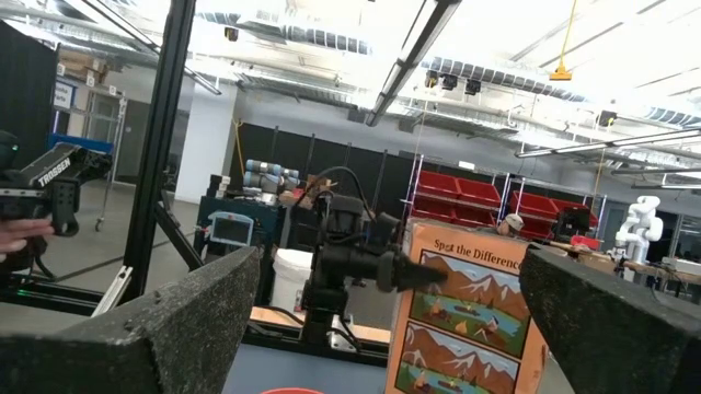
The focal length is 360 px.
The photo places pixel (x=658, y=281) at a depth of 298 centimeters.
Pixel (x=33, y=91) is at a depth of 250 centimeters.
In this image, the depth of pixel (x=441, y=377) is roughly 50 centimeters.
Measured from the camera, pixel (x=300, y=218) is 289 centimeters away.
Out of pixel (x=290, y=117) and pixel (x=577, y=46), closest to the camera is pixel (x=577, y=46).
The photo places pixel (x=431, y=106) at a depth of 455 centimeters.
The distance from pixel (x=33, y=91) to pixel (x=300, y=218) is 212 centimeters.
